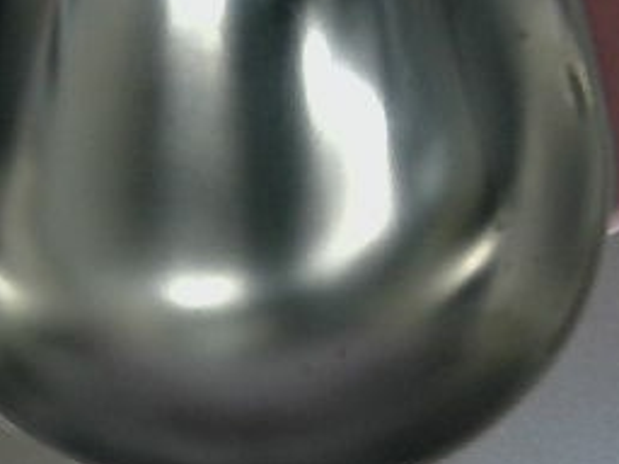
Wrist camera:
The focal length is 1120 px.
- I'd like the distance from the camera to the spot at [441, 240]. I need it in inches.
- Looks like 5.3 in.
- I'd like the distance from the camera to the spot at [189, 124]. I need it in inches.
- Looks like 5.2 in.
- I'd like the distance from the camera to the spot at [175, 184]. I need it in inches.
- Looks like 5.1 in.
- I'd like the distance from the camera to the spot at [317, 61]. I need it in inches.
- Looks like 5.4 in.
